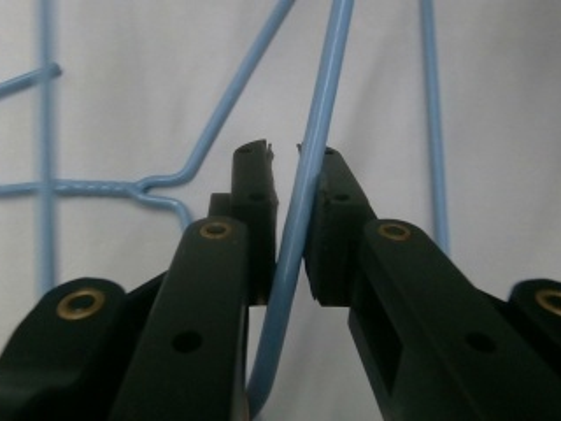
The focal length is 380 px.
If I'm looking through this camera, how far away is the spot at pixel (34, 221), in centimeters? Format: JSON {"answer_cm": 14.4}
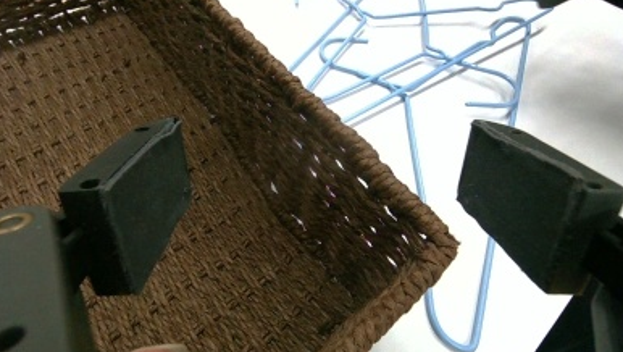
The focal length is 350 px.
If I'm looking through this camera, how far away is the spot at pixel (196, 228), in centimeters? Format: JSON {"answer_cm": 23.4}
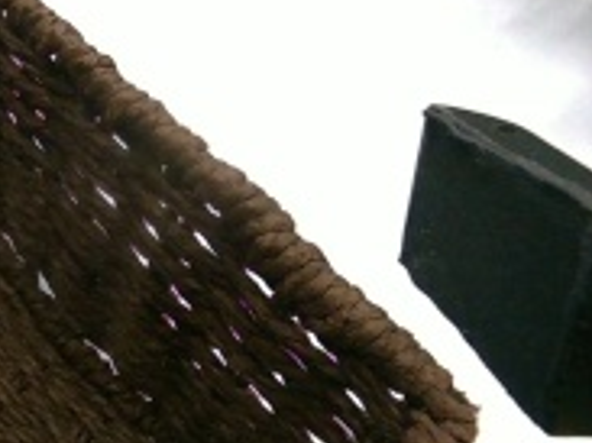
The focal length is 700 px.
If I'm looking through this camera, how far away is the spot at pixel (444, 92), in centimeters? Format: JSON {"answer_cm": 37.1}
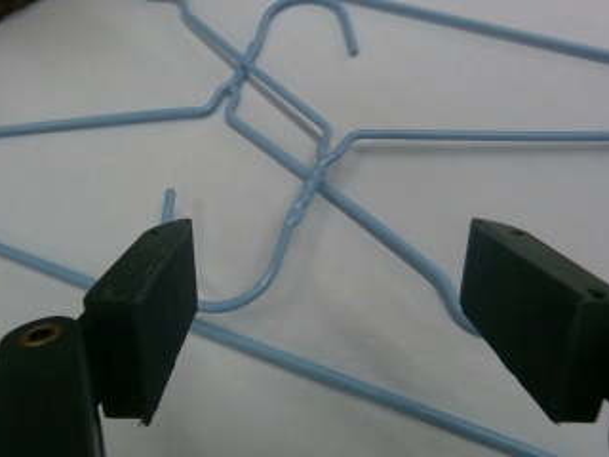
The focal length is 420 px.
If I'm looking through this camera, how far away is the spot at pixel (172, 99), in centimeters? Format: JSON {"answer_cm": 21.5}
